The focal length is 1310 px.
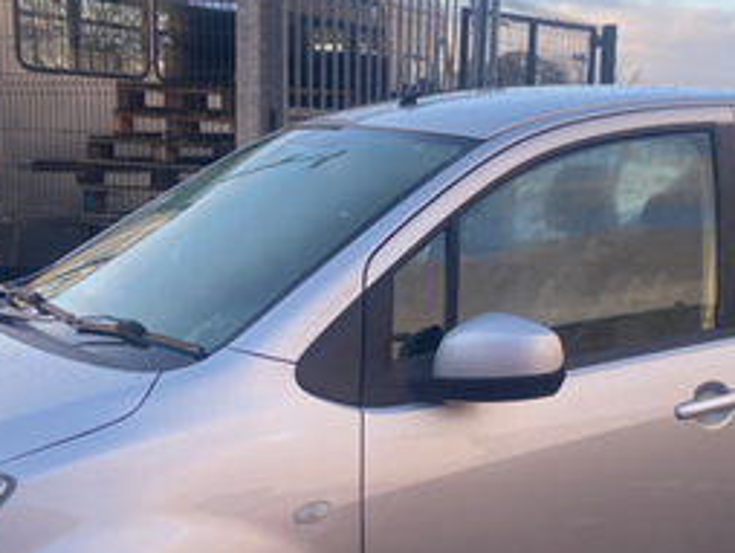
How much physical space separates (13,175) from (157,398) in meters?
7.75

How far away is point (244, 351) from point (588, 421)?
2.66 ft

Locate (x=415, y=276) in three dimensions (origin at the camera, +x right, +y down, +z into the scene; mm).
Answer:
(109, 1, 2964)

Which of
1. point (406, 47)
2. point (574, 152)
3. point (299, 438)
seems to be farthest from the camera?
point (406, 47)

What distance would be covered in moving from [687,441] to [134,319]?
1.36 meters

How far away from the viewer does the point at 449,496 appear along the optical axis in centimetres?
282

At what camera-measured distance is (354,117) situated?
150 inches

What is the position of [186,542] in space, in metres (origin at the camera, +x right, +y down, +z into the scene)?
(-0.35, 0.52, 2.56)

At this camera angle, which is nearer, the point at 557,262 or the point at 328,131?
the point at 557,262

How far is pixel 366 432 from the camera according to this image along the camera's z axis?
278cm

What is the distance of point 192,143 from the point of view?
1080 cm

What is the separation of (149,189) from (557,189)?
23.8 feet

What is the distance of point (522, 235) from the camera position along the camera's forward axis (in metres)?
3.13

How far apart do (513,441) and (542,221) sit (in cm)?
59

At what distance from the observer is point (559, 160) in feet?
10.6

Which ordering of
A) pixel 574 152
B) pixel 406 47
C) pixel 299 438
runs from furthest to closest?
pixel 406 47, pixel 574 152, pixel 299 438

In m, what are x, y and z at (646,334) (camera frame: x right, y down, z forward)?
(0.68, 0.14, 3.18)

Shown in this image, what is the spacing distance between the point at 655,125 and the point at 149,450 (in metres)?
1.59

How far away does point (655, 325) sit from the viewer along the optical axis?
3.20 m

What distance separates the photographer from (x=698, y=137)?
11.2 feet

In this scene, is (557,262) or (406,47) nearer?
(557,262)

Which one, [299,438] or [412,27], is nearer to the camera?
[299,438]

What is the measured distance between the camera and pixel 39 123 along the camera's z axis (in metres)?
10.3
